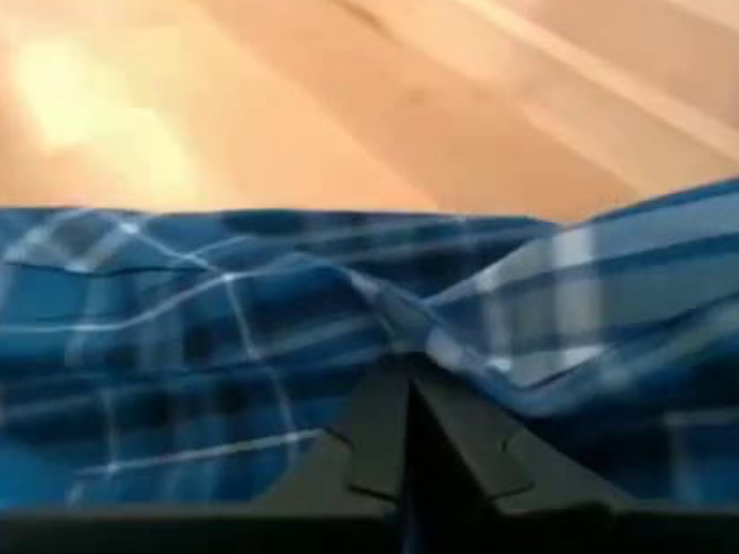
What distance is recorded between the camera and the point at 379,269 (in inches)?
5.64

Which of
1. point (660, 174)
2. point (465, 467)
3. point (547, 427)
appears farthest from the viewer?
point (660, 174)

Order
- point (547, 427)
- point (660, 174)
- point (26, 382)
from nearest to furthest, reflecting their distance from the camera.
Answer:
point (547, 427)
point (26, 382)
point (660, 174)

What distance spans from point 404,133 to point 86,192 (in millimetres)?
113

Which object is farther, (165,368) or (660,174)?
(660,174)

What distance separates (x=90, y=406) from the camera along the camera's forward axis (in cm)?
13.4

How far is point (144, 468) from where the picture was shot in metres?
0.130

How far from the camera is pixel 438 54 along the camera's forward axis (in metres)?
0.230

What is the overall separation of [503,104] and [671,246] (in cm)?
11.0

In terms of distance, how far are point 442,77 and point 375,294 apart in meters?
0.128

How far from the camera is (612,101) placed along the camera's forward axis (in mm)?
206

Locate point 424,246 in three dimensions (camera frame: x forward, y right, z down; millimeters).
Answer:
(143, 13, -7)

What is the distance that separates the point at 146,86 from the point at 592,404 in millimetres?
208

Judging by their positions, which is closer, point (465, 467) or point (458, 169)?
point (465, 467)

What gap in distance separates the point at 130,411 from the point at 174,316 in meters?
0.024

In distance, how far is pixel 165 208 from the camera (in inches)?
7.61

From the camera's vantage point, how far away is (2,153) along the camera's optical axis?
218mm

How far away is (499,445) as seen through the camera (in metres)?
0.069

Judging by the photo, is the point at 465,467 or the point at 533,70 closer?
the point at 465,467

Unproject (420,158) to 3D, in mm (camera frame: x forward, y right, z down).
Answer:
(198, 17, -40)

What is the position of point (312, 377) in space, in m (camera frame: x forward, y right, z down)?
(0.129, -0.013, 0.022)

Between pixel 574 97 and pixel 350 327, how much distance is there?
13.4cm

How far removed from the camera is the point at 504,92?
0.214 m
